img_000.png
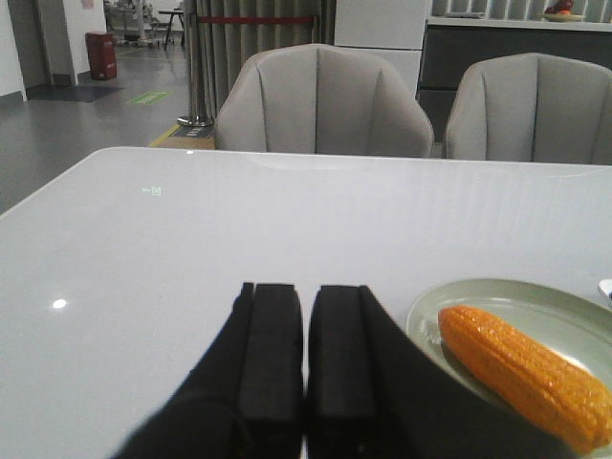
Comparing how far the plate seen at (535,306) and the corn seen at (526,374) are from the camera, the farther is the plate.
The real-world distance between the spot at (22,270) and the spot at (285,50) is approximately 80.5 centimeters.
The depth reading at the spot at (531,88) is 113.1 centimeters.
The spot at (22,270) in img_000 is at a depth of 47.6 centimeters.
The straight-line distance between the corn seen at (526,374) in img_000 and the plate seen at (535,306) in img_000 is 13.4 centimeters.
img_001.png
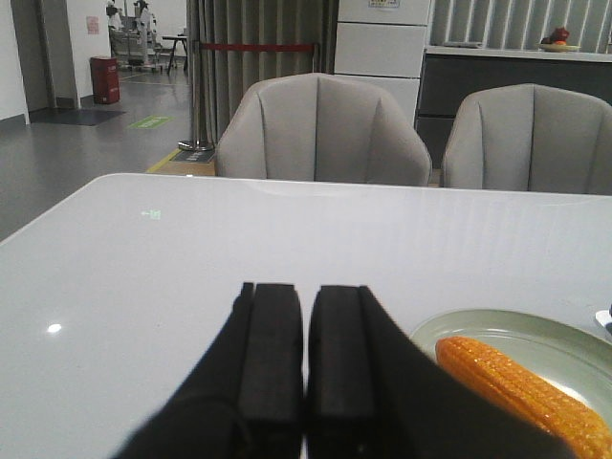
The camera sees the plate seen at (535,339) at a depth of 42.7 centimeters.
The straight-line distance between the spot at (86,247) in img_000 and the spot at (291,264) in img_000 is 22.8 centimeters.
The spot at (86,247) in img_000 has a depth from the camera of 52.3 centimeters.
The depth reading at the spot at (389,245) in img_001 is 62.8 centimeters.
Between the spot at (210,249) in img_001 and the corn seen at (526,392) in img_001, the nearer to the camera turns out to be the corn seen at (526,392) in img_001.
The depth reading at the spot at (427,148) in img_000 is 103.4 centimeters.
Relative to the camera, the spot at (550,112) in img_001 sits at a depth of 114.1 centimeters.
